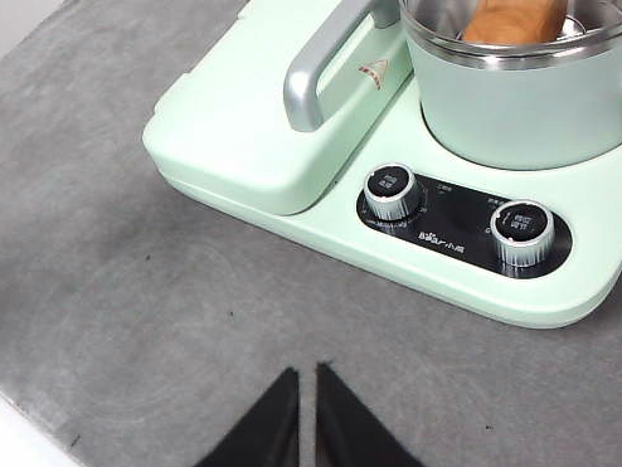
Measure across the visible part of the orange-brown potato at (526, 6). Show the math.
Real size ~ 5.4 cm
Edges: (476, 6), (565, 6)
Size in the image = 565 - 476 = 89 px
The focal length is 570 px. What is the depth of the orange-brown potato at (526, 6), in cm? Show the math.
Distance from the camera = focal length * real size / size in the image = 570 * 5.4 / 89 = 34.6 cm
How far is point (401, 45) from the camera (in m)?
0.418
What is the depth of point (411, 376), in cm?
36.2
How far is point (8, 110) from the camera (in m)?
0.725
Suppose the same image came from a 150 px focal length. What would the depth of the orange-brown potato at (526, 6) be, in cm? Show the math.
Distance from the camera = focal length * real size / size in the image = 150 * 5.4 / 89 = 9.1 cm
